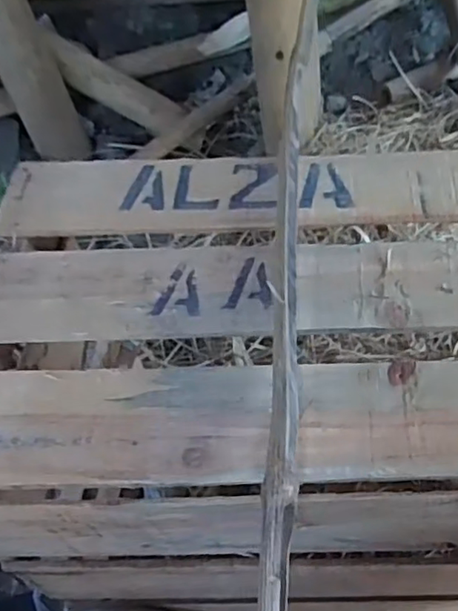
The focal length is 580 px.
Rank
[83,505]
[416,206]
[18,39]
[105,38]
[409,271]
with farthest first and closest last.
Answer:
1. [105,38]
2. [18,39]
3. [416,206]
4. [409,271]
5. [83,505]

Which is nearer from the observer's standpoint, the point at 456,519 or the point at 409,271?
the point at 456,519

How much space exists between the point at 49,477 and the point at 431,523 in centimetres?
26.0

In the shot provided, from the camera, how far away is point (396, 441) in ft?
1.18

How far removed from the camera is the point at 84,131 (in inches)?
50.67

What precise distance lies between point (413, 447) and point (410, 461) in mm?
11

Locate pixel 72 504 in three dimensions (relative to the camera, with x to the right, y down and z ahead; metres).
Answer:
(-0.107, 0.136, 0.397)

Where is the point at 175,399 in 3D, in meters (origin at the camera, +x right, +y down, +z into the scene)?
(-0.037, 0.068, 0.416)

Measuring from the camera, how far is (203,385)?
1.374ft

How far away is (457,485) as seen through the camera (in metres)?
0.34

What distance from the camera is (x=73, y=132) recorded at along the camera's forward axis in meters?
1.27

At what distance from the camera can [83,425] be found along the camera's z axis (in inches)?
16.36

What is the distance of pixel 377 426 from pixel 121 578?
28.7cm

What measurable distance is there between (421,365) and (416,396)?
2.8 centimetres

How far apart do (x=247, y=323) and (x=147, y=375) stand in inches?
3.27

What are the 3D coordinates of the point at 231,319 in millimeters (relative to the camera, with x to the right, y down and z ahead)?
(3, 14, 454)

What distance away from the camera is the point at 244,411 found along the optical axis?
1.308ft

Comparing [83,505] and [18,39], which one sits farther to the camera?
[18,39]

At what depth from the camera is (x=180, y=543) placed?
42.5 centimetres

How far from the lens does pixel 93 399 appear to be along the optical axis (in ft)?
1.41

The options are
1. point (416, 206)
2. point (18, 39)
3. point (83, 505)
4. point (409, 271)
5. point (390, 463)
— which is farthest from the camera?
point (18, 39)

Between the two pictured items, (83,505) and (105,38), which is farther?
(105,38)

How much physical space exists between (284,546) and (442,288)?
0.25 m
